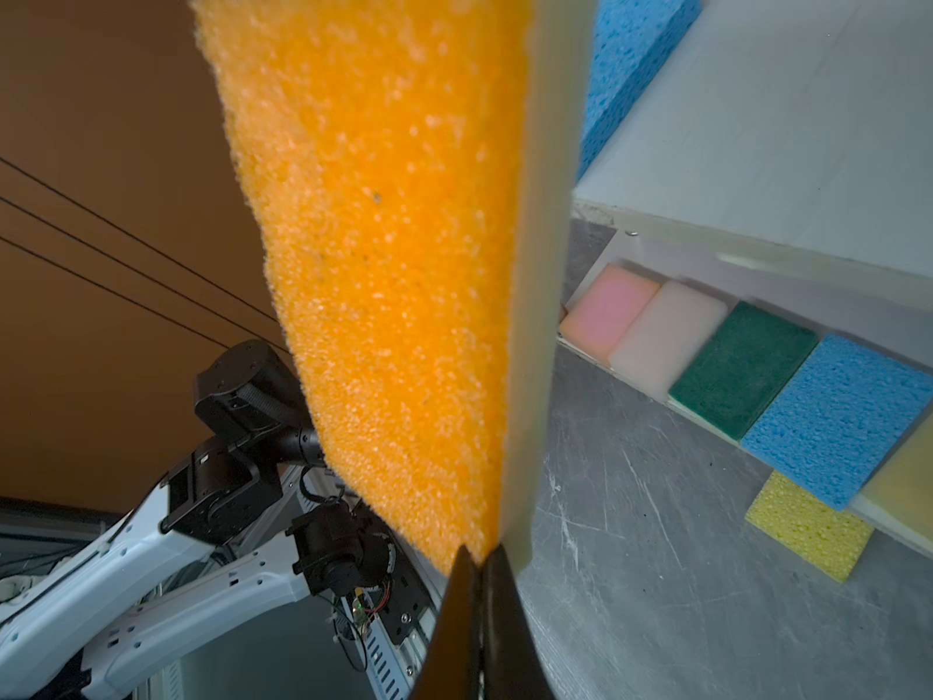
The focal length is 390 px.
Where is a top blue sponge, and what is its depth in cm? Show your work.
Pixel: (853, 397)
Edges: (789, 478), (886, 356)
Span in the image = √((886 − 789)² + (478 − 356)²) = 156 px
Physical span ≈ 12.2 cm
Depth = focal length × physical span / span in the image = 390 × 12.2 / 156 = 30.5 cm
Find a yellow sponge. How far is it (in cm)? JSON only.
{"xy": [827, 535], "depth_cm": 33.8}
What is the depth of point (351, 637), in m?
0.537
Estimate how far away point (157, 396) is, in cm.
60.4
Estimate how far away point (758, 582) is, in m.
0.359
